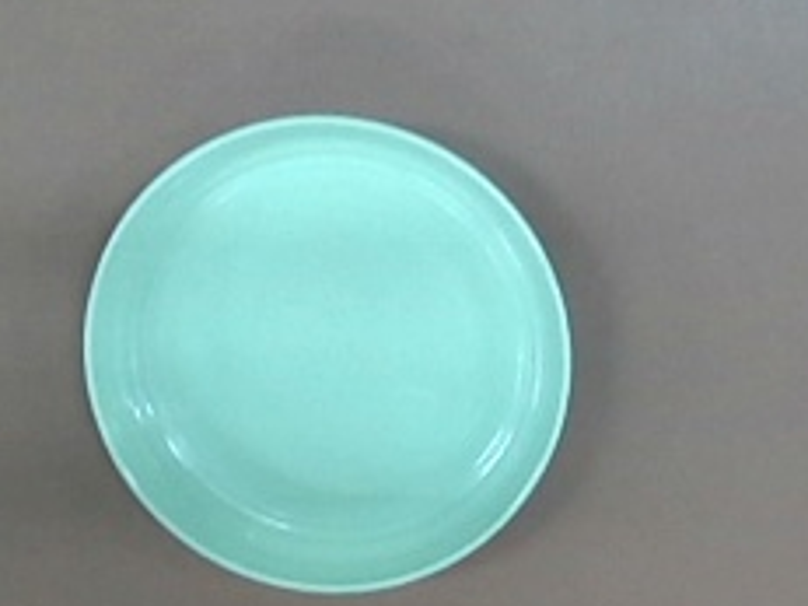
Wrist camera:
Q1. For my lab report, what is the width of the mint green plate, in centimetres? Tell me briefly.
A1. Something like 19.8 cm.

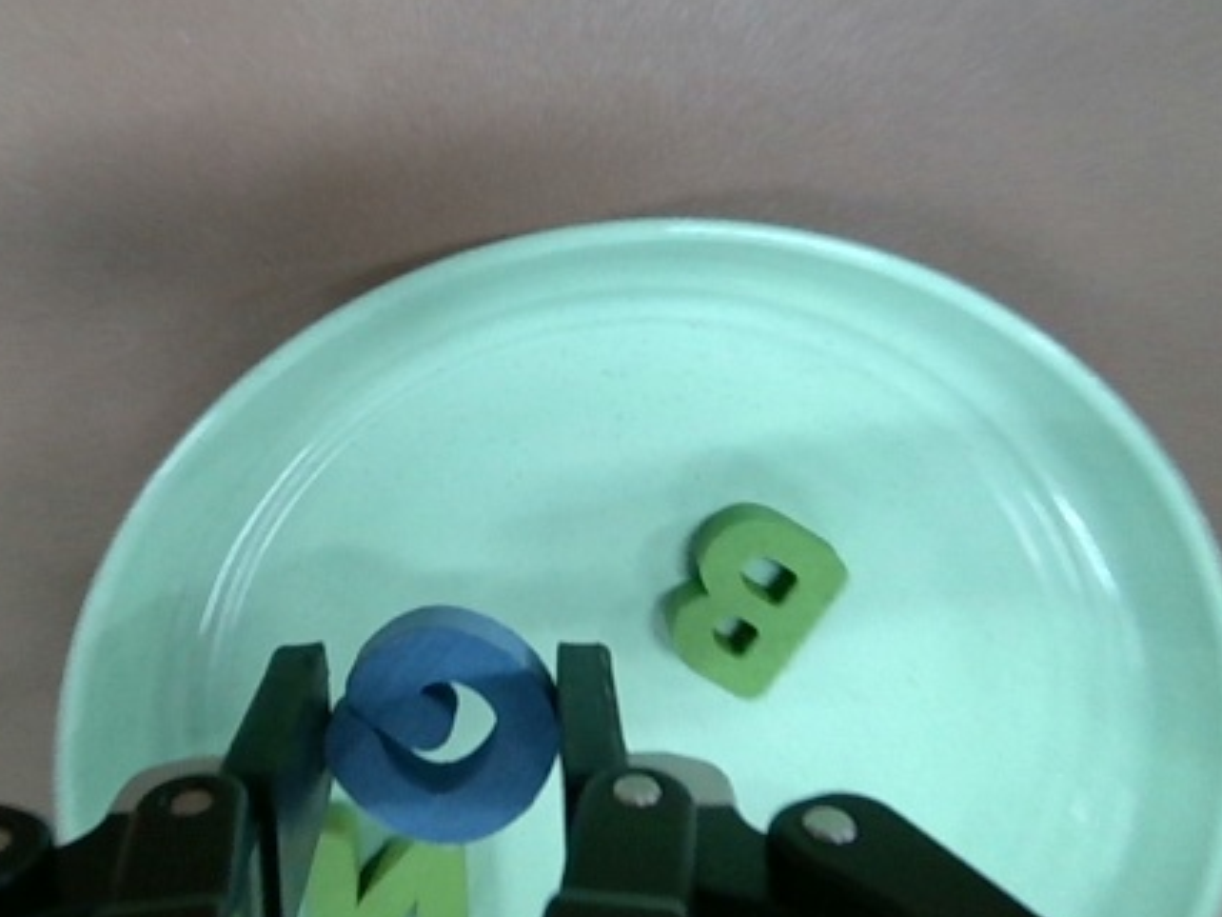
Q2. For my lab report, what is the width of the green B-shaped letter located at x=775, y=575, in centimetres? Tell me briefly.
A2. Something like 2.4 cm.

